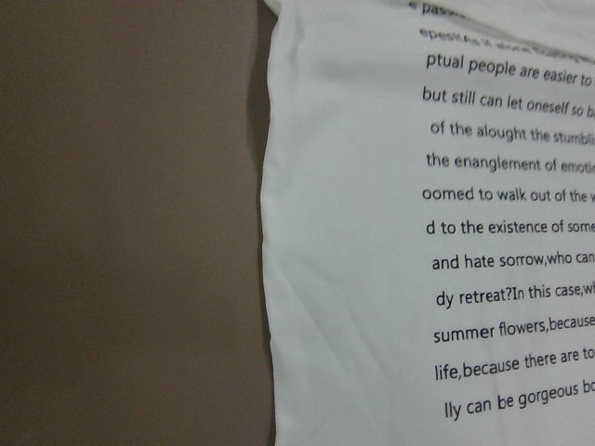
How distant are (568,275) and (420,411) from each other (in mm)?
131

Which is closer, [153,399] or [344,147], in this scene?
[153,399]

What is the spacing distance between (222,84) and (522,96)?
0.190 metres

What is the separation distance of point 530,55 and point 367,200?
153 millimetres

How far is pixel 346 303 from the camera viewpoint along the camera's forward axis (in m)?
0.226

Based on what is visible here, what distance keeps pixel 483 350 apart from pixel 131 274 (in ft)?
0.646

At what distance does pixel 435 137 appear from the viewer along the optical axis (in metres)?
0.254

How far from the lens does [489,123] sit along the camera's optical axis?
0.874 ft

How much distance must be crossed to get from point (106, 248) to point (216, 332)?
6.4 centimetres

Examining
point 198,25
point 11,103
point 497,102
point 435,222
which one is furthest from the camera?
point 497,102

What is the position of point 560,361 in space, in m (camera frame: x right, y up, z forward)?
(0.160, -0.083, 0.264)

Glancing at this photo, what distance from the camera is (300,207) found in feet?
0.735

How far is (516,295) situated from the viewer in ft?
0.850

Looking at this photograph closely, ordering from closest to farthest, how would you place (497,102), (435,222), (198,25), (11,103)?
(11,103) → (198,25) → (435,222) → (497,102)

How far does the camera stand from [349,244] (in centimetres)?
23.0

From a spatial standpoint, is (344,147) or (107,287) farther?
(344,147)

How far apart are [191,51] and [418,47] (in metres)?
0.129

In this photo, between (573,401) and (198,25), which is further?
(573,401)

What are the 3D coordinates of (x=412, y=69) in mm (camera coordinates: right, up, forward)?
(66, 91, 251)

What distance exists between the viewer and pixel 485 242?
25.7 cm

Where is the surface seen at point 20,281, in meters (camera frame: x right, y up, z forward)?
(-0.120, -0.024, 0.186)

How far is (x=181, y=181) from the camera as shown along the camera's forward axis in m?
0.212

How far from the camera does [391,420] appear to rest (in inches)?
8.96
